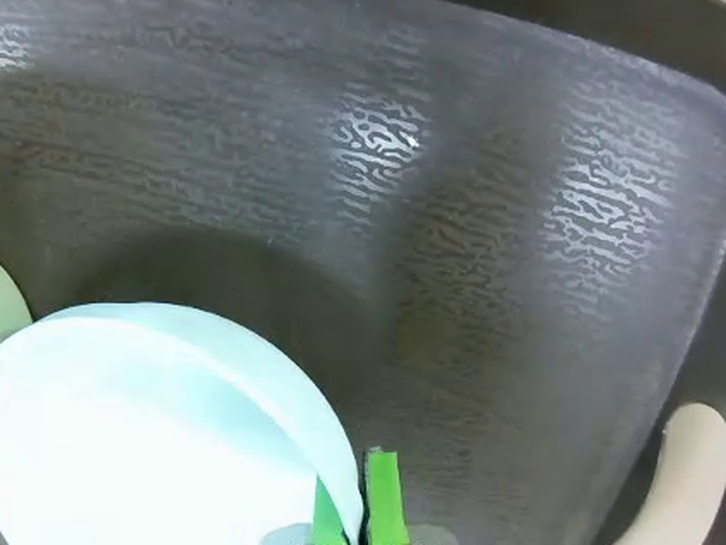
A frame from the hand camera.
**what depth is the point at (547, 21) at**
Approximately 13.6 centimetres.

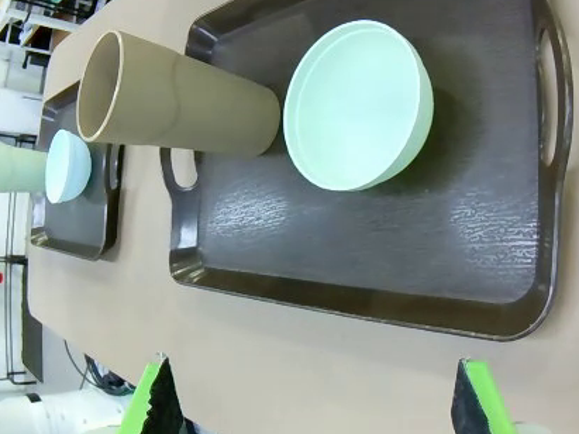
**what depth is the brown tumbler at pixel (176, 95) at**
Approximately 37.3 centimetres.

